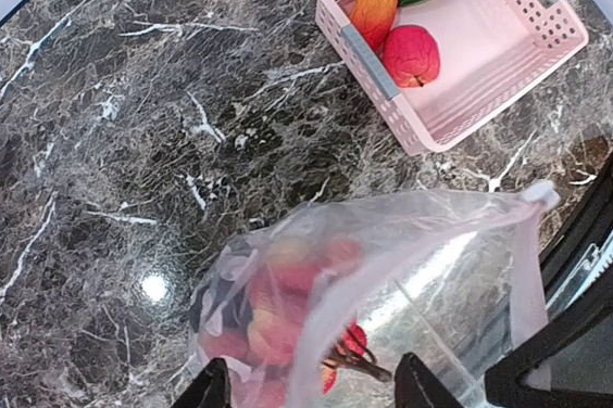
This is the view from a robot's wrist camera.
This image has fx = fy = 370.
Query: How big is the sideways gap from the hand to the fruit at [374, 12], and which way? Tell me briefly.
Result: Should be 66 mm to the right.
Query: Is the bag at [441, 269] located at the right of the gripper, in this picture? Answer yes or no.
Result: Yes.
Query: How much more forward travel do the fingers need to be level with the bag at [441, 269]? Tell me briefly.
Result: That'd be 247 mm.
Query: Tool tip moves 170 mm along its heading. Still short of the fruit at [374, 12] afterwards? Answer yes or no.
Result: Yes.
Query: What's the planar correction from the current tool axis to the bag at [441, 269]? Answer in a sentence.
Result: It's 145 mm to the right and 162 mm down in the gripper's frame.
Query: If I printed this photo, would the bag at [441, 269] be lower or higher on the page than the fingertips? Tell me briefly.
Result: The bag at [441, 269] is higher in the photo.
